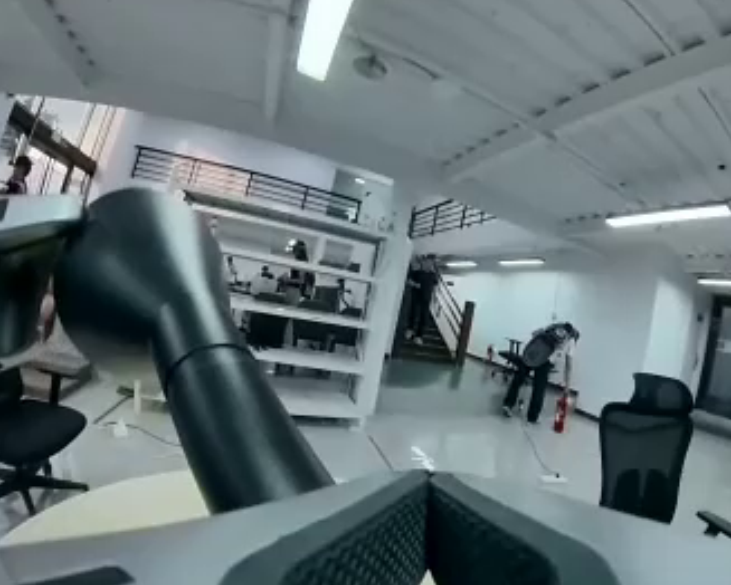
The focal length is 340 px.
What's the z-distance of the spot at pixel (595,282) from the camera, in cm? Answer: approx. 451.2 centimetres
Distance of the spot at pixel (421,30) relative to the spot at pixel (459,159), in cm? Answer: approx. 172.3 centimetres
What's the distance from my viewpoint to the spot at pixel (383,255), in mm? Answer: approx. 3478 millimetres
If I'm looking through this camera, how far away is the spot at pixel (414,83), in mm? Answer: approx. 2354 millimetres
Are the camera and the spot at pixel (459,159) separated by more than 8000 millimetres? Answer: no
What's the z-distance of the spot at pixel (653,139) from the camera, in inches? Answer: approx. 77.0 inches
